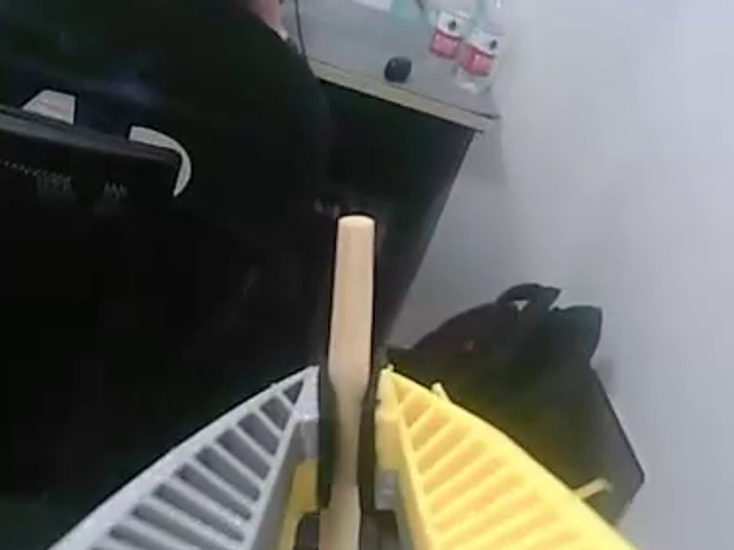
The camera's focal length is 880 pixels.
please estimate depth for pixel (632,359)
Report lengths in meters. 1.309 meters
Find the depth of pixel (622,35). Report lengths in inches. 61.0 inches
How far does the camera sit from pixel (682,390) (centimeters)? 118.6 centimeters
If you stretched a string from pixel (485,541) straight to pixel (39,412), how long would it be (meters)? 0.708 meters
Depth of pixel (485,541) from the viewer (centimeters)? 9.4 centimeters
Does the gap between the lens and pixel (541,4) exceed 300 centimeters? no
